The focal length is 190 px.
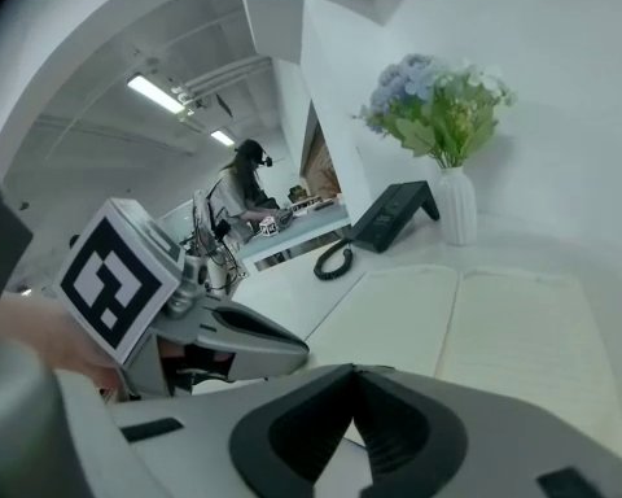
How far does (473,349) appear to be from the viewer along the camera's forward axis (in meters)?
0.111

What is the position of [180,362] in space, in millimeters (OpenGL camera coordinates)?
(-92, -73, -113)

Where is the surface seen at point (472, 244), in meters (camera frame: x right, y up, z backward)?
(0.263, 0.014, -0.255)

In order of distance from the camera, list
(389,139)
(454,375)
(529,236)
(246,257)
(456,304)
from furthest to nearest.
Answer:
(246,257)
(389,139)
(529,236)
(456,304)
(454,375)

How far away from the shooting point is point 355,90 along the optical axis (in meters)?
0.432

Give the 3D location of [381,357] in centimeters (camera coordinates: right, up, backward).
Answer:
(6.3, -10.2, -15.7)

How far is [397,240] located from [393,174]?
0.222 m

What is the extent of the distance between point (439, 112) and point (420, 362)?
0.305 meters

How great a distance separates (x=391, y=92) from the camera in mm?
211

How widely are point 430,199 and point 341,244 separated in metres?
0.232

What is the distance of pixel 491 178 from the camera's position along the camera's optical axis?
0.937 feet

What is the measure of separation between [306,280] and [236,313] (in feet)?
0.689

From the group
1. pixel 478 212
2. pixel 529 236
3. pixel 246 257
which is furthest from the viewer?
pixel 246 257

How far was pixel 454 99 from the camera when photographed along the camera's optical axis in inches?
7.05

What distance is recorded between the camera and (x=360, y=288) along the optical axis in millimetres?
280

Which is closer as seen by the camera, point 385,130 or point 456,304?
point 456,304

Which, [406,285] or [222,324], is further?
[406,285]

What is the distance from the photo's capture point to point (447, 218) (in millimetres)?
271

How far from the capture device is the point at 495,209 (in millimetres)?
300

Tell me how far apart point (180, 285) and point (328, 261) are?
31.6 cm

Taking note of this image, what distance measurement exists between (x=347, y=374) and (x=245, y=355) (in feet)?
0.262

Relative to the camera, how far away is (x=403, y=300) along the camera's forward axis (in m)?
0.217

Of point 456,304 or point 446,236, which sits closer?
point 456,304
